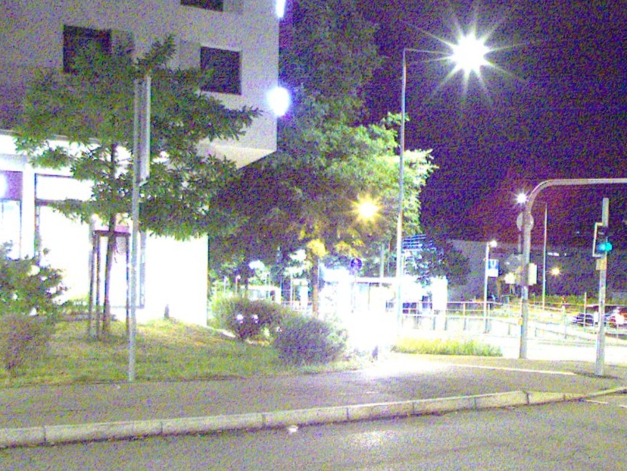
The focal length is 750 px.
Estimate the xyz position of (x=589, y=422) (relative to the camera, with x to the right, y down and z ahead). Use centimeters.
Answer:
(318, 207, 826)

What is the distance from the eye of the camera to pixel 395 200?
28590 mm

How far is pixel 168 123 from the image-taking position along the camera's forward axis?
14.7 m

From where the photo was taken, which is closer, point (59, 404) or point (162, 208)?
point (59, 404)

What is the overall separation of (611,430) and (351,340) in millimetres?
6197

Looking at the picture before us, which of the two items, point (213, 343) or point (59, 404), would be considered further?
point (213, 343)

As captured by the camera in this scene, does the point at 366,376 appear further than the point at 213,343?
No

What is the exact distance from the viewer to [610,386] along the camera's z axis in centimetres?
1222

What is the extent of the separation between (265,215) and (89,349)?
2056 cm

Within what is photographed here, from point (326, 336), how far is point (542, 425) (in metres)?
4.97

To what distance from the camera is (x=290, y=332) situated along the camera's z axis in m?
12.2

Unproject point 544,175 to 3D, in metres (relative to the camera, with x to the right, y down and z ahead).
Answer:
(6.98, -1.74, 22.33)

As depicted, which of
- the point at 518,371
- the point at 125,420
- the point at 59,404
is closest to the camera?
the point at 125,420

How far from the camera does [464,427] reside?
7.89 meters

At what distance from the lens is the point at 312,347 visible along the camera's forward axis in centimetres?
1225

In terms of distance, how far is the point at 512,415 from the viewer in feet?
28.3

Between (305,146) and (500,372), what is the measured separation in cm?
1961

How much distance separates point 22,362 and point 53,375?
1.14 m

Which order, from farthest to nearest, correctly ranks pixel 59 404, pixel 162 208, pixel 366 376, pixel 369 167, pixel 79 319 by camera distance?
pixel 369 167
pixel 79 319
pixel 162 208
pixel 366 376
pixel 59 404

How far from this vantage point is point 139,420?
24.0 feet

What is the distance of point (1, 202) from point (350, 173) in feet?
45.3

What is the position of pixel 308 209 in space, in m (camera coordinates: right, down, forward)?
(-0.17, -0.97, 30.07)

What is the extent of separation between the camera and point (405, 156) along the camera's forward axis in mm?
32839
